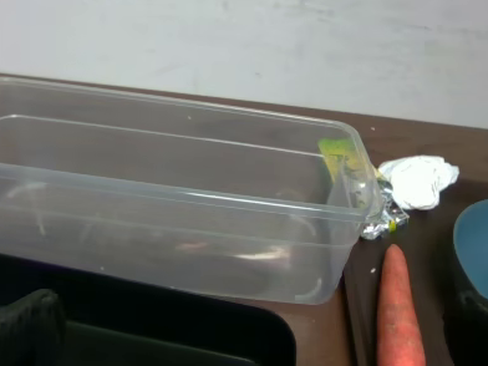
If the camera were level and pointing due south, would the white tissue be toward the west or east?
Answer:
west
For the slowest grab of the white tissue, should the gripper parked at the left or right edge of the picture be used?
Answer:
left
If the gripper swept sideways toward the carrot, which of its sides, right or left, would the gripper reach first, as seen from the camera?
Answer:
left
Suppose the carrot gets nudged to the right in the picture; would it end up more centred?
Answer:
no
